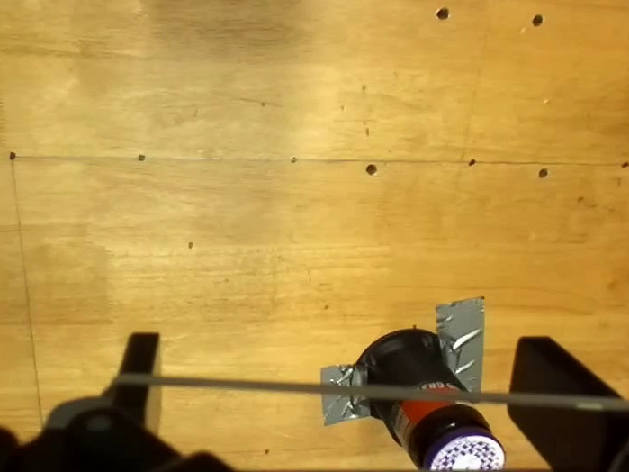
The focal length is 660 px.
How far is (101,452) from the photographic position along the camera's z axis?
0.333 ft

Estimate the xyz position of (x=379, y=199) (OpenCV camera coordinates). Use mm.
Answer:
(56, -32, 606)

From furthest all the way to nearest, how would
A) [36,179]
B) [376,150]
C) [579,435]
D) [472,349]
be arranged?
[472,349]
[376,150]
[36,179]
[579,435]

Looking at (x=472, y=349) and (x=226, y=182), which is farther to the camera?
(x=472, y=349)

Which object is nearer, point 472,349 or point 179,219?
point 179,219

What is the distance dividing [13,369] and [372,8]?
0.445 m

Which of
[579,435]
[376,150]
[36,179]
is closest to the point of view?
[579,435]

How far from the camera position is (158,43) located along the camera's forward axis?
0.511 m

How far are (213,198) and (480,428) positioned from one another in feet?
0.953

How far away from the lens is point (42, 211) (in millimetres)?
533

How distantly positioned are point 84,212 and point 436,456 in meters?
0.356

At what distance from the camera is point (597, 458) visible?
0.134 meters

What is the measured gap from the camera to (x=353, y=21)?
546 millimetres

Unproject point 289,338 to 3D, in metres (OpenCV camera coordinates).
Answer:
(-0.024, 0.097, 0.629)

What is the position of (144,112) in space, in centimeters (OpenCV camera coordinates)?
(-13.8, -10.1, 52.7)

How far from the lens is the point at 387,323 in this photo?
0.653 metres

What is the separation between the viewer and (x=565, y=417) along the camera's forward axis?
0.474ft

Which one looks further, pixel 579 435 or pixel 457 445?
pixel 457 445

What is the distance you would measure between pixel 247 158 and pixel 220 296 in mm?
130

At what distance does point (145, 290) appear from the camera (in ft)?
1.904

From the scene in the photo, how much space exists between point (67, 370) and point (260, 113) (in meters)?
0.297

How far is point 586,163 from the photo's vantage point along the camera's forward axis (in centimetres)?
64.6

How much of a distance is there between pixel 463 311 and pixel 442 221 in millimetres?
97
